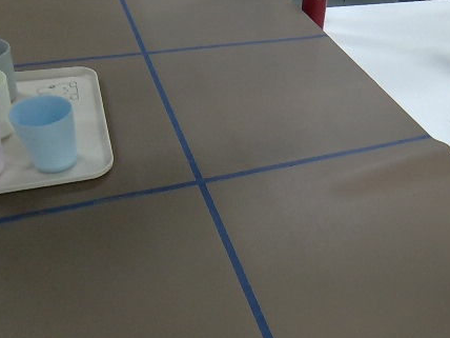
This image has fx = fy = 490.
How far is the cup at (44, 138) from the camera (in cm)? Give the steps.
True size ~ 10.3 cm
Edges: (38, 96), (50, 171)
Apparent size = sqrt((50 - 38)**2 + (171 - 96)**2) = 76 px
Depth = focal length * true size / apparent size = 490 * 10.3 / 76 = 66.4 cm
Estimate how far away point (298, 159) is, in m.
0.746
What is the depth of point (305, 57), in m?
1.000
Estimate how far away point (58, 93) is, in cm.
81.7
